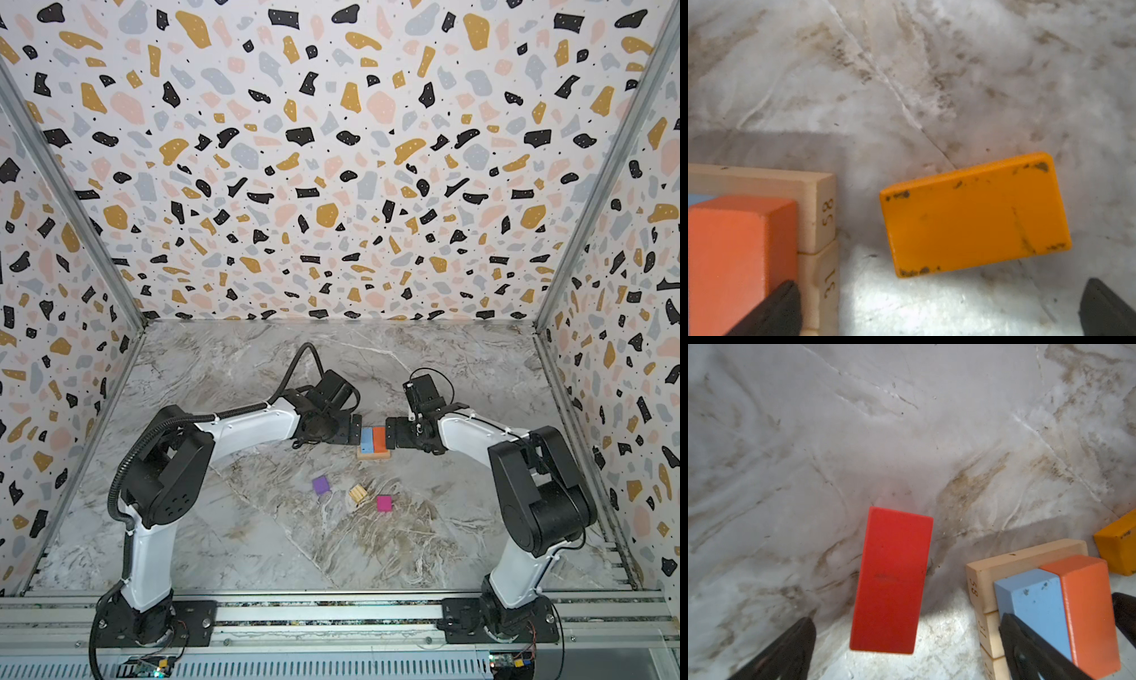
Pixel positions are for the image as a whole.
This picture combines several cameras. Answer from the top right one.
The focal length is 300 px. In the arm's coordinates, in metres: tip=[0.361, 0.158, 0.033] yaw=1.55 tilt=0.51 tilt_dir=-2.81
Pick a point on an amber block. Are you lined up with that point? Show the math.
Amber block: at (976, 215)
Where the gripper would land: (947, 270)
Error right in the image ≈ 0.011 m
Error up in the image ≈ 0.024 m
Image right, in the arm's axes = (cos(yaw), sin(yaw)) = (cos(1.55), sin(1.55)) = (0.021, 1.000)
Image up, in the arm's axes = (-sin(yaw), cos(yaw)) = (-1.000, 0.021)
Move = error right · image right + error up · image up = 0.011 · (0.021, 1.000) + 0.024 · (-1.000, 0.021) = (-0.024, 0.012) m
Goal = tip + move = (0.361, 0.158) + (-0.024, 0.012) = (0.337, 0.170) m
Distance to move = √((-0.024)² + 0.012²) = 0.027 m
Lined up (within 0.02 m)? 0.027 ≥ 0.02, so no
